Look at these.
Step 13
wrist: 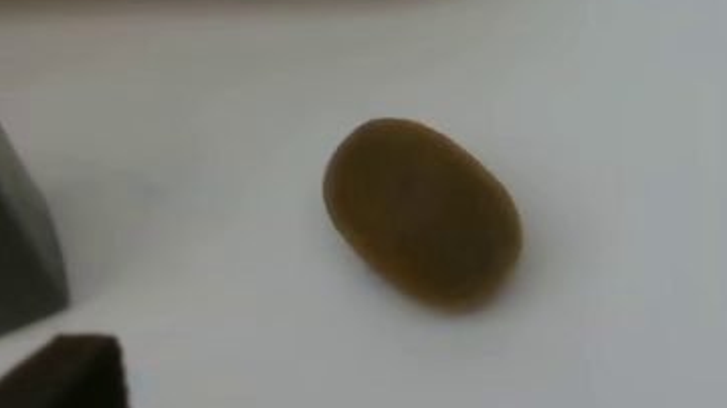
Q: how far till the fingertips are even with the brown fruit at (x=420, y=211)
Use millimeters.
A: 276 millimetres
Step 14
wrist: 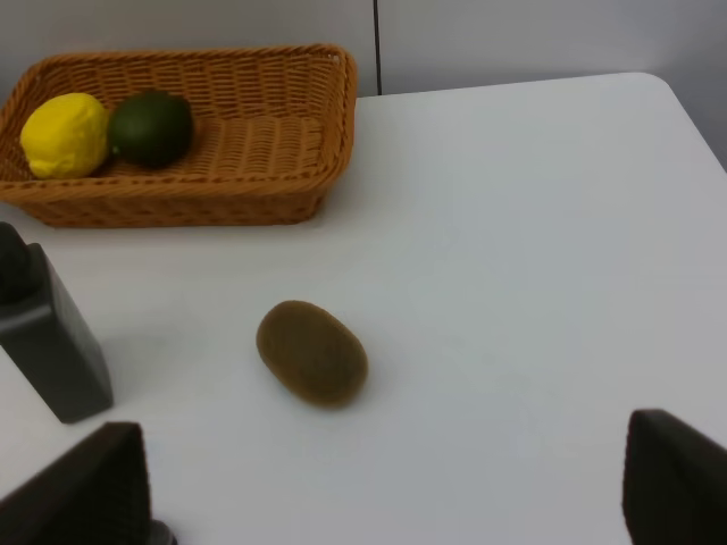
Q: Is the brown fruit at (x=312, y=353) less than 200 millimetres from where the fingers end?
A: No
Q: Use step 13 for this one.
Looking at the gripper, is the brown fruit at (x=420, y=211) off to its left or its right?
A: Left
